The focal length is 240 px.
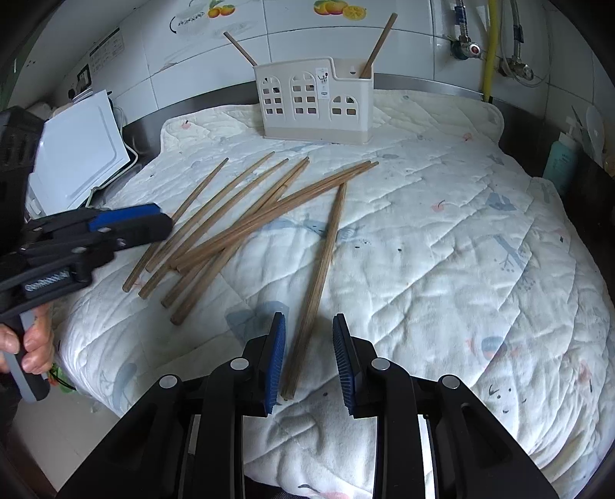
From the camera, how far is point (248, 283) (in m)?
0.161

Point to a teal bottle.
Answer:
(561, 157)

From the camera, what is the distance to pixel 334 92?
0.278 meters

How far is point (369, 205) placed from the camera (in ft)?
0.686

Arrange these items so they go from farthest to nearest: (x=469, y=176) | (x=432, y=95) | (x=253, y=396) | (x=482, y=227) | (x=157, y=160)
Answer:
(x=157, y=160)
(x=432, y=95)
(x=469, y=176)
(x=482, y=227)
(x=253, y=396)

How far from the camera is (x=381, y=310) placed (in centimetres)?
13.6

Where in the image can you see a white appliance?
[77,153]

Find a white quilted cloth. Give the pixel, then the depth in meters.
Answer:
(442,230), 0.177 meters

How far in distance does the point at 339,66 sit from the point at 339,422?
0.438m

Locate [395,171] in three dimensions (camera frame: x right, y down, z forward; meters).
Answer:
(0.105, -0.107, 0.255)

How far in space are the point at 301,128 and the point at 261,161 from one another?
0.104 meters

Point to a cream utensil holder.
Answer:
(315, 103)

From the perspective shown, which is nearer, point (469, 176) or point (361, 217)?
point (361, 217)

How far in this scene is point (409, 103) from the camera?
1.133 feet

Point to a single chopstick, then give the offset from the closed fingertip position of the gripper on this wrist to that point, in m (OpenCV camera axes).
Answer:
(321, 268), offset (0.008, -0.031, 0.029)

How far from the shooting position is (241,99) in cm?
40.5

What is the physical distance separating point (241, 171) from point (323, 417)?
291 millimetres

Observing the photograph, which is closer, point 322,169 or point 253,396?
point 253,396

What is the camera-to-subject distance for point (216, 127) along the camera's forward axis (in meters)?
0.437

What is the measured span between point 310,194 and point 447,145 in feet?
0.967

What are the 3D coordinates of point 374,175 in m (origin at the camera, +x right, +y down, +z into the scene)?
(0.077, -0.097, 0.249)

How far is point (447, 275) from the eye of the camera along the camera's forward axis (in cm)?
14.6
